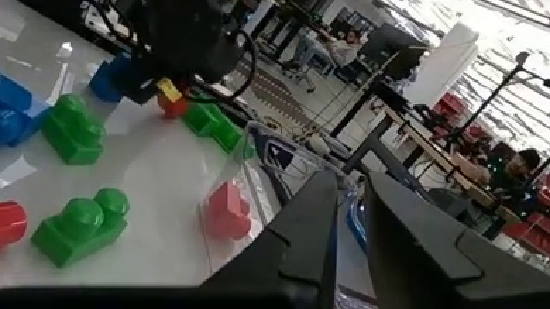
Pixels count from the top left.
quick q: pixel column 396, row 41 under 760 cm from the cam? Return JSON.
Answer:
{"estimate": true}
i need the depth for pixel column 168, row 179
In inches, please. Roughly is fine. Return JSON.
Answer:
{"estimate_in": 20}
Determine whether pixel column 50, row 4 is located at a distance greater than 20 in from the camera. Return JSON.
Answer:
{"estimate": true}
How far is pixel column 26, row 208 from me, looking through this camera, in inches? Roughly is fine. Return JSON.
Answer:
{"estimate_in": 14}
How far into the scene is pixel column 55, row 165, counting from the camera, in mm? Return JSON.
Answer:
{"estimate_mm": 411}
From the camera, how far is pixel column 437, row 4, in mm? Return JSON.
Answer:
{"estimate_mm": 5022}
